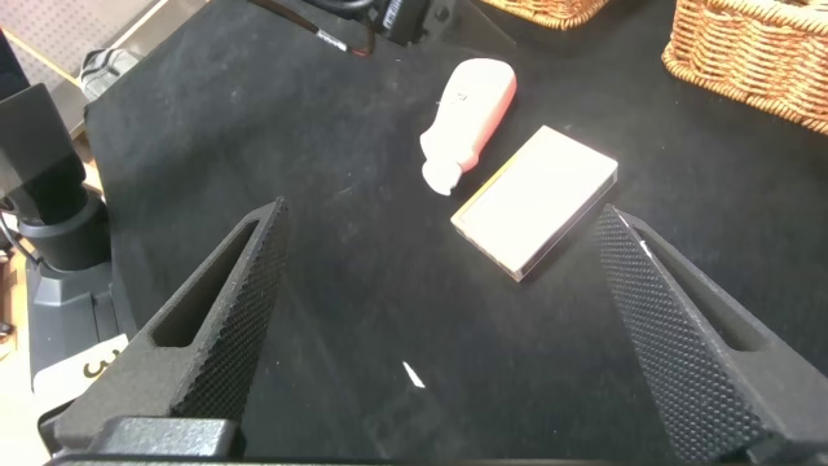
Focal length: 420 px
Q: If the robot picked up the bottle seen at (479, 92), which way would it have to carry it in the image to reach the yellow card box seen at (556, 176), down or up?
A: down
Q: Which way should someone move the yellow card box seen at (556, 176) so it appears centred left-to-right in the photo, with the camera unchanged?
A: left
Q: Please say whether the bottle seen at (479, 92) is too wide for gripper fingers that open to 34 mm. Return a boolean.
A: true
